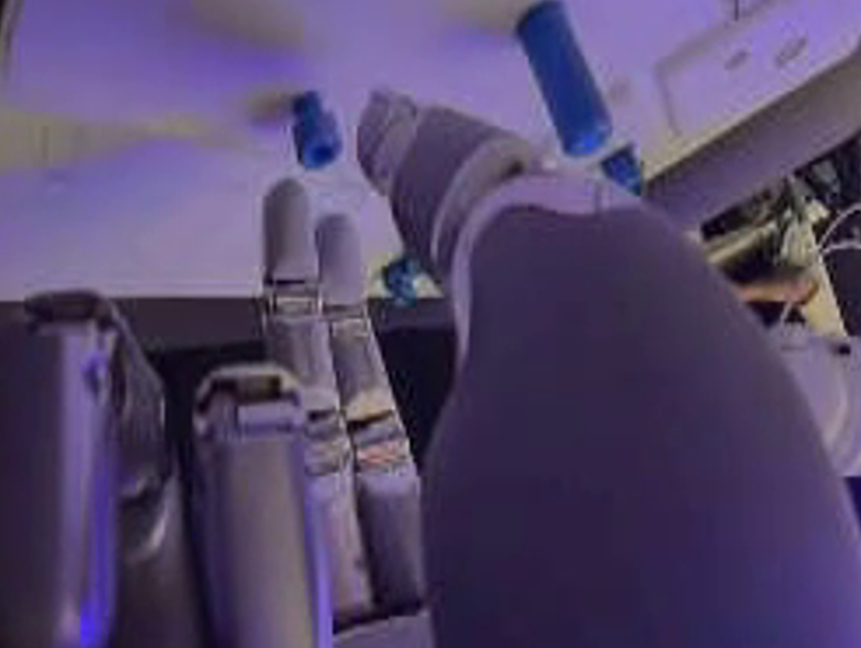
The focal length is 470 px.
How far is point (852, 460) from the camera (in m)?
0.32
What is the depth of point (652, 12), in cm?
16.7
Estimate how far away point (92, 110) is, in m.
0.10
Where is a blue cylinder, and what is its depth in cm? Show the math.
Location: (579, 117)
Opposite edges: (535, 4), (594, 153)
Apparent size = sqrt((594 - 535)^2 + (153 - 4)^2) = 160 px
Actual size ≈ 4.3 cm
Distance = focal length * actual size / apparent size = 470 * 4.3 / 160 = 12.6 cm
